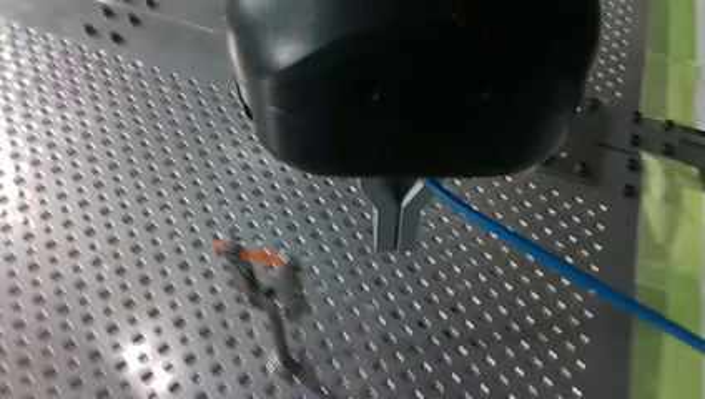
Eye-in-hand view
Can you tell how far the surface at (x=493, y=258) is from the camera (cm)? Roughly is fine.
Approximately 39cm
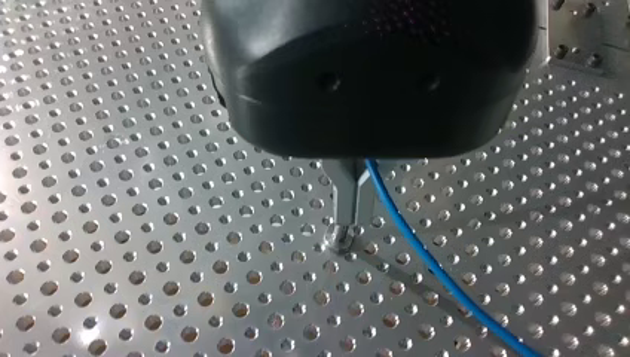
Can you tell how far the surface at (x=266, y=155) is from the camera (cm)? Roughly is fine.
Approximately 31cm
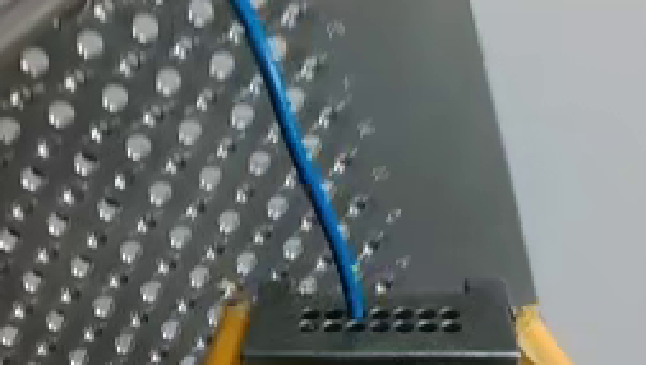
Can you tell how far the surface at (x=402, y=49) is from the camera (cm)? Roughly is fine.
Approximately 28cm
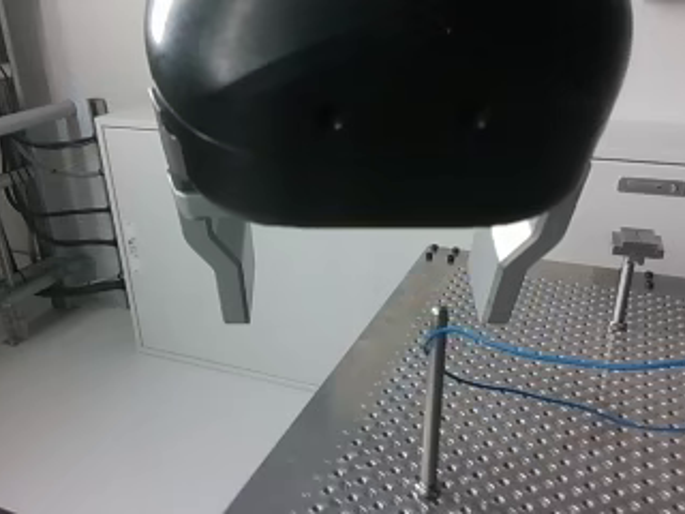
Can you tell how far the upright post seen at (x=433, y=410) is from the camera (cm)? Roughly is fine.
Approximately 45cm
